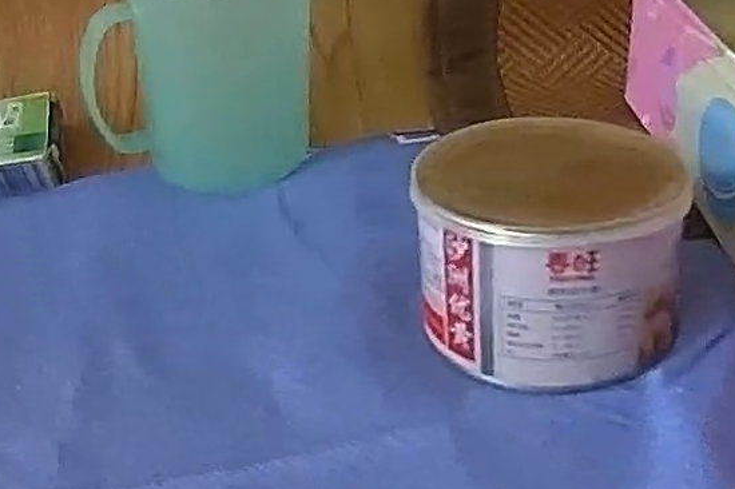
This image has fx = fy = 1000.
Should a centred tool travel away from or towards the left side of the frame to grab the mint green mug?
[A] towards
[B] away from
A
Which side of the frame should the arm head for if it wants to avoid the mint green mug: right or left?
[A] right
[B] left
A
